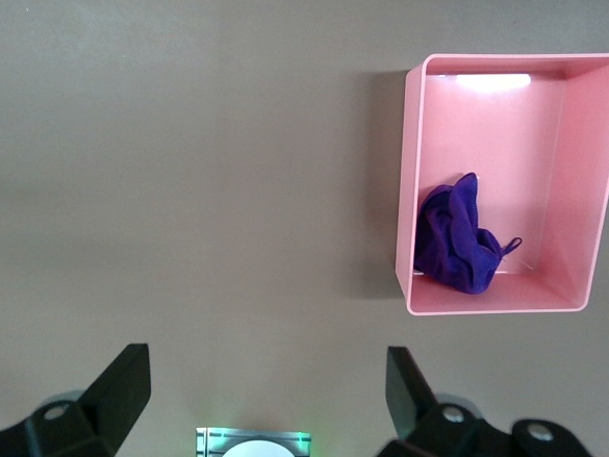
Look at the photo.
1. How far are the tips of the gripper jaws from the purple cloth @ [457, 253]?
Around 16.7 inches
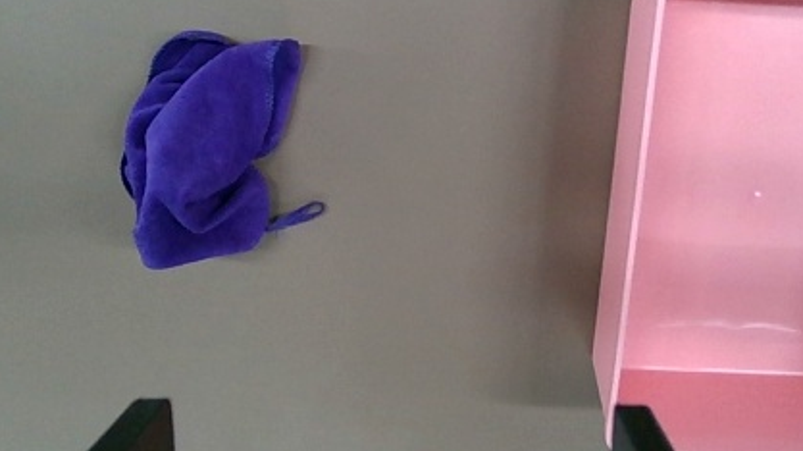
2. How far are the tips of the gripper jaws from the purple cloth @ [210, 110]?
Around 14.8 inches
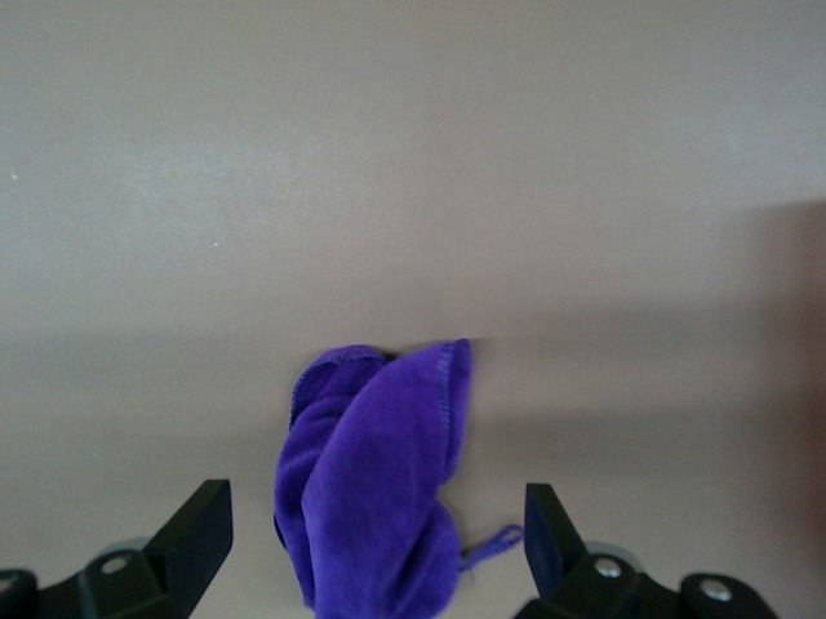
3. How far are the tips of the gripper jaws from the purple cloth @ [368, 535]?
Around 3.3 inches
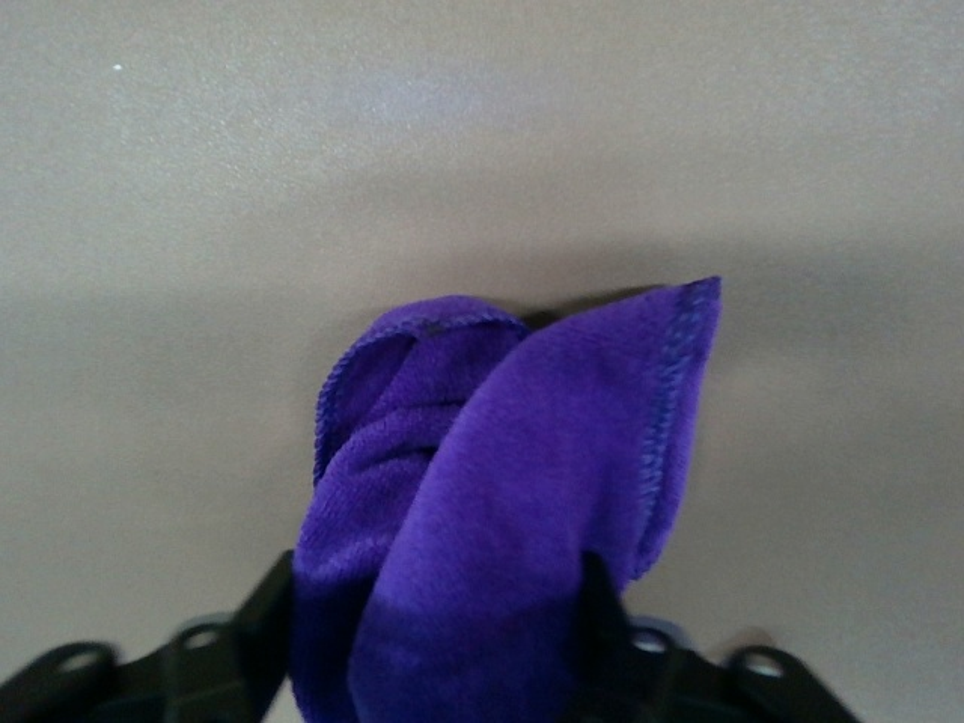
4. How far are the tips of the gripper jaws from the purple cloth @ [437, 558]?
Around 2.2 inches
